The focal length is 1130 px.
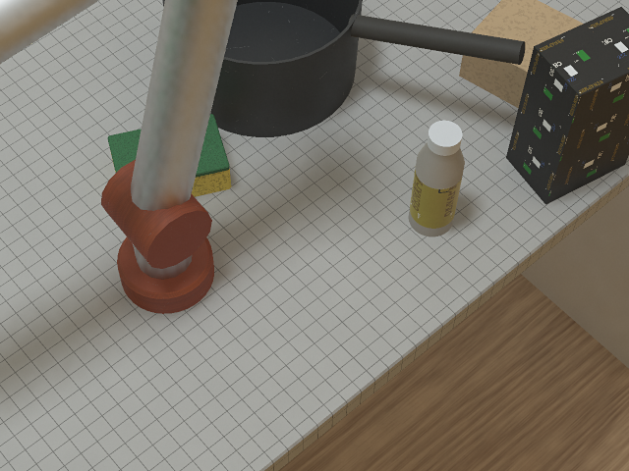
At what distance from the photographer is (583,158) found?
3.566ft

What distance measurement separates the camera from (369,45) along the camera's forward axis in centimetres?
124.0

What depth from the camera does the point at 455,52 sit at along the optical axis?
1073 millimetres

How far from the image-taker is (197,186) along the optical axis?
111.0 centimetres

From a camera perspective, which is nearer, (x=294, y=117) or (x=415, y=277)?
(x=415, y=277)

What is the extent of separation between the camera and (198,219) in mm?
967

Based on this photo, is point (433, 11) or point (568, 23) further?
point (433, 11)

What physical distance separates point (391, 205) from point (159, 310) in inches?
9.97

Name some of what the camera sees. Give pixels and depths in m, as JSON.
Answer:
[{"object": "pot", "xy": [320, 72], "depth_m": 1.109}]

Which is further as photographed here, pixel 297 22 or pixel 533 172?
pixel 297 22

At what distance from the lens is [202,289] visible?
1047mm

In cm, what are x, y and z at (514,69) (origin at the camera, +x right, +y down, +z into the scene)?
(20.4, -17.0, 115.3)

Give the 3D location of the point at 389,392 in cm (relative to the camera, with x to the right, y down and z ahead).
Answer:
(12.6, 26.3, 189.6)

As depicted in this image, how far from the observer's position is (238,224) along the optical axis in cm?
110.8

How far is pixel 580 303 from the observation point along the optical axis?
1.928 metres

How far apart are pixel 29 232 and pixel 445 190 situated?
0.404 metres

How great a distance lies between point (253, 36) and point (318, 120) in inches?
5.46

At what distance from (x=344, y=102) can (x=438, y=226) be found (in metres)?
0.192
